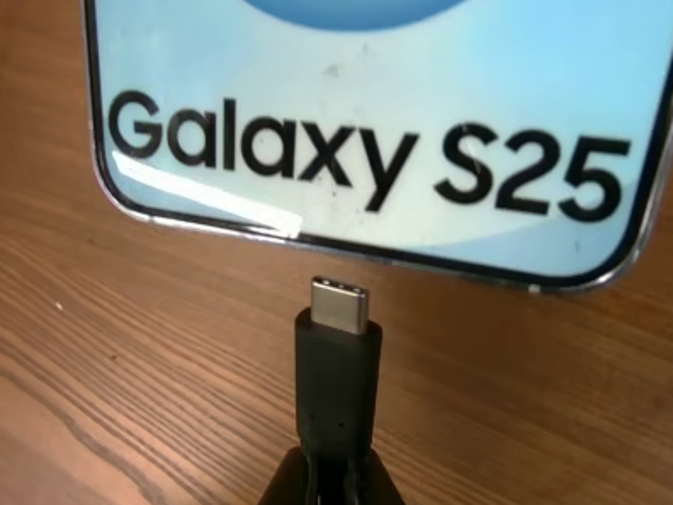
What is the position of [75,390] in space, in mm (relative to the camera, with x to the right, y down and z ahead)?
(-207, 109, 431)

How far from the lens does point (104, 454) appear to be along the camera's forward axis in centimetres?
41.9

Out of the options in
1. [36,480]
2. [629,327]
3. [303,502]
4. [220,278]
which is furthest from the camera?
[36,480]

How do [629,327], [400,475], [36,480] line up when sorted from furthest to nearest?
[36,480] → [400,475] → [629,327]

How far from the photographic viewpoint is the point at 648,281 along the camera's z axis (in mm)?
311

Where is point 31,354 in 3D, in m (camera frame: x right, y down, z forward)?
(-0.252, 0.084, 0.448)

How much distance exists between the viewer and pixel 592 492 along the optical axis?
12.22 inches

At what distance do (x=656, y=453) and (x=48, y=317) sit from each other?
44.1cm

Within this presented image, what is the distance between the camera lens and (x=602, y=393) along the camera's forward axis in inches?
12.32

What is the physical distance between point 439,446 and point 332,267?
0.132 meters

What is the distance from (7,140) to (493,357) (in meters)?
0.436

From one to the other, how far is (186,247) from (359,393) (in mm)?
348

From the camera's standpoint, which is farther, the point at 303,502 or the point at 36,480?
the point at 36,480

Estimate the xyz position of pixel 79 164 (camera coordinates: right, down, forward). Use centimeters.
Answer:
(-20.9, -7.2, 44.8)

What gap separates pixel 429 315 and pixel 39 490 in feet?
1.140

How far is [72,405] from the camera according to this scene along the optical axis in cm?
43.1

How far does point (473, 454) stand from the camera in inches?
13.09

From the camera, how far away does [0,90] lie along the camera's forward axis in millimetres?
484

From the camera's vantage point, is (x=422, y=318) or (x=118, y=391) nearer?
(x=422, y=318)

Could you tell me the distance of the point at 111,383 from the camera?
0.421 meters

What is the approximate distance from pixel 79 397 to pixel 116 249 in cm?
12.1

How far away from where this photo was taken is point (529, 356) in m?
0.327

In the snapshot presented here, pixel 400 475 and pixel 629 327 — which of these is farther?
pixel 400 475
